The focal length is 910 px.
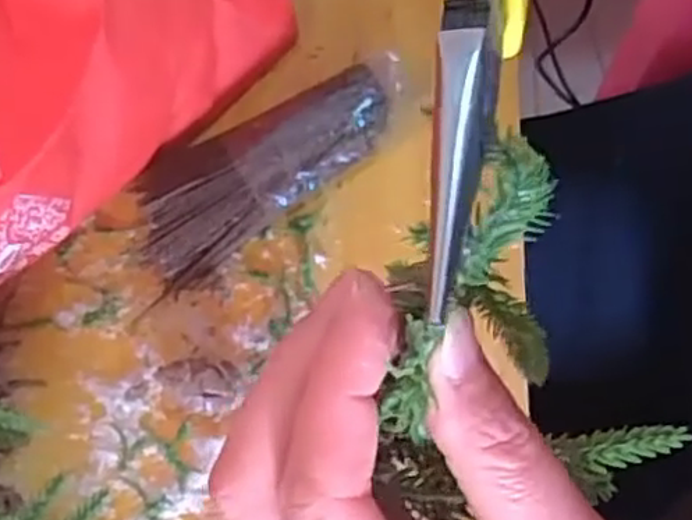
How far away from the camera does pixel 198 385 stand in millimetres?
351

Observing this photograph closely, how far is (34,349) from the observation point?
383 millimetres

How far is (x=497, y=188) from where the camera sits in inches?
6.71

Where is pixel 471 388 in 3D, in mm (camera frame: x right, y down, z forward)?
(23, 24, 168)

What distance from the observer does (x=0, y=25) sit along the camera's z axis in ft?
0.90

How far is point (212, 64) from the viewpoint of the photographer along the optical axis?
15.26 inches

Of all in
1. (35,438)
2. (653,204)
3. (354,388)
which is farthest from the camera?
(653,204)

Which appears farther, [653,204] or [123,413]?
[653,204]

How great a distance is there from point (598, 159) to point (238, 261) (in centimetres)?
19.8

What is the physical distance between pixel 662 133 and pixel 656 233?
7.1 centimetres

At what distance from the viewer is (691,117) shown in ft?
1.54

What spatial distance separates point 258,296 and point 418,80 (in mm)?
119

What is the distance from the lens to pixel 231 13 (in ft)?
1.27

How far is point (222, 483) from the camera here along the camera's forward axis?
172 millimetres

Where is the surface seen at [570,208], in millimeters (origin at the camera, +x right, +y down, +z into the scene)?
(111, -25, 445)

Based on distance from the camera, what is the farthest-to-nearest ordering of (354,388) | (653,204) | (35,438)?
1. (653,204)
2. (35,438)
3. (354,388)

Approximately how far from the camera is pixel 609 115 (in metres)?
0.50

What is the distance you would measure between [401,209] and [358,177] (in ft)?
0.08

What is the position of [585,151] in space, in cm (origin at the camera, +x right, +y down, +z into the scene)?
(12.5, -5.7, 47.2)

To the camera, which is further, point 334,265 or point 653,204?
point 653,204

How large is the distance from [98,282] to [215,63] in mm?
106

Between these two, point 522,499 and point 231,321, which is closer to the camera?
point 522,499

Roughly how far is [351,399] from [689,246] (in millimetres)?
301
